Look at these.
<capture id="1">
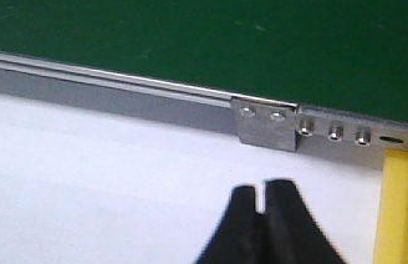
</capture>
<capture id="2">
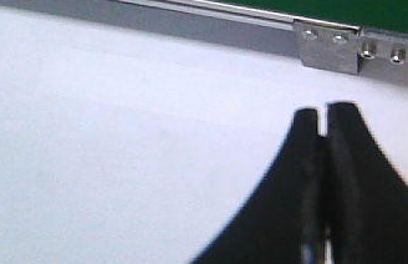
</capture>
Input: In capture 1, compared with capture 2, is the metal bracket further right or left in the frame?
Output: Left
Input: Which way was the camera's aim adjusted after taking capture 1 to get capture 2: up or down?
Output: Down
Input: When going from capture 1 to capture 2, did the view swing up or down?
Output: Down
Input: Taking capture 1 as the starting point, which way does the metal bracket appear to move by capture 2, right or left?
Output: Right
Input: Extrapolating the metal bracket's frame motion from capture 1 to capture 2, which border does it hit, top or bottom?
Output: Top
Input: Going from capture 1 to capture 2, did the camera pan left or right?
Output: Left
